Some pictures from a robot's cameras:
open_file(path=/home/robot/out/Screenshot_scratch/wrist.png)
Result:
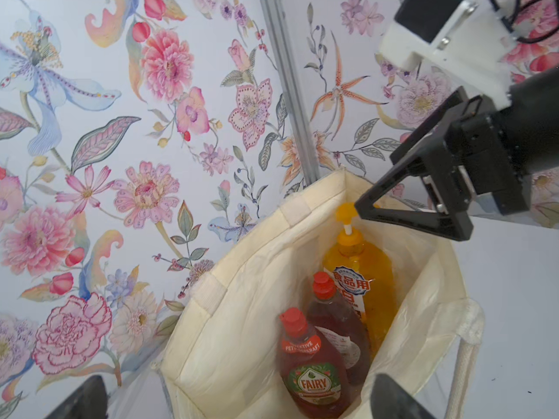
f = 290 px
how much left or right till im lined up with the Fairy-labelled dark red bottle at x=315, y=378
right 10.4 cm
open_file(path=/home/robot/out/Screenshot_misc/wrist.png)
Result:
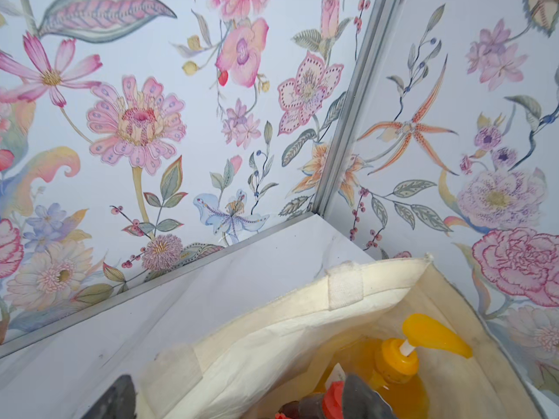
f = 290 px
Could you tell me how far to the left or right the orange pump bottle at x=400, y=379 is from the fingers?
right 15.3 cm
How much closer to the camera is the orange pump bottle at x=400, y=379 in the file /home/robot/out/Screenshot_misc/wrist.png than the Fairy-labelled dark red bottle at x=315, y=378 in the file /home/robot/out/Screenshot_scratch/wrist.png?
12.5 cm
